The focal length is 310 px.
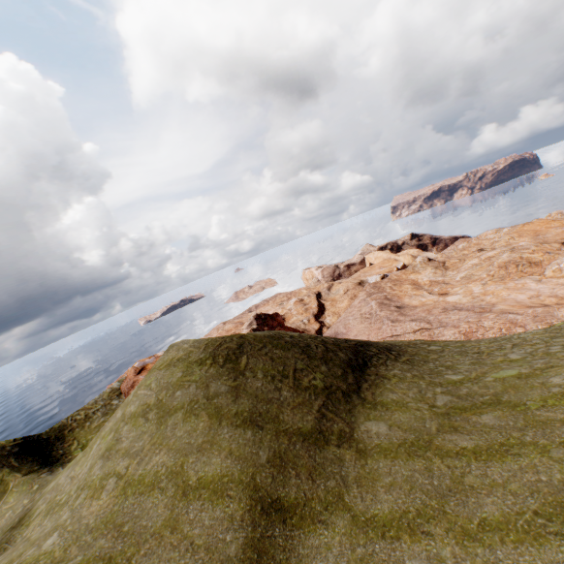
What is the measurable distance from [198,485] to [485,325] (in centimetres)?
2618

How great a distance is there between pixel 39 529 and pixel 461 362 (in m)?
23.8

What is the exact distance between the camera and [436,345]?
2677 centimetres

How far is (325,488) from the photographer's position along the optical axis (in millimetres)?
10499

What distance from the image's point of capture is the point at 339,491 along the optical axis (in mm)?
10363

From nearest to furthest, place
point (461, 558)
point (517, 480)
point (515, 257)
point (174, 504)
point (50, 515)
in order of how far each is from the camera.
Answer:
point (461, 558)
point (517, 480)
point (174, 504)
point (50, 515)
point (515, 257)

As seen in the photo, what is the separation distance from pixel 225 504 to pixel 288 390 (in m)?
5.79

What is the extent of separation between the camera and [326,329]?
170 ft

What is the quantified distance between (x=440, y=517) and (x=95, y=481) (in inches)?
545

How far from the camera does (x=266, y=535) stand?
948 cm

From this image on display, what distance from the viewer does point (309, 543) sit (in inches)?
362

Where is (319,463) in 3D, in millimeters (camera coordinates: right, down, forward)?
(1410, 6888, 11529)

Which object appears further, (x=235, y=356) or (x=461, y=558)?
(x=235, y=356)

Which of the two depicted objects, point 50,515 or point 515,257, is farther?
point 515,257

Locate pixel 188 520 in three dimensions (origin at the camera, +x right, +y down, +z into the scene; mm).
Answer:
(-3094, 7964, 10221)

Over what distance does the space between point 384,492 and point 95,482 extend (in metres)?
12.2

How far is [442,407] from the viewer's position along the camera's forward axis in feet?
46.1

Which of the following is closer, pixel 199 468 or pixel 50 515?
pixel 199 468

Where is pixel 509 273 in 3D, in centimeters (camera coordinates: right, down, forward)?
(2784, -85, 3737)

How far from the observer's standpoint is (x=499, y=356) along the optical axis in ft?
63.3

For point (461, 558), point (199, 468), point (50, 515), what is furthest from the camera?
point (50, 515)

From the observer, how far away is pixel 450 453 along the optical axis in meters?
11.1

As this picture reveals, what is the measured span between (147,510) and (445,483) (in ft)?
33.9
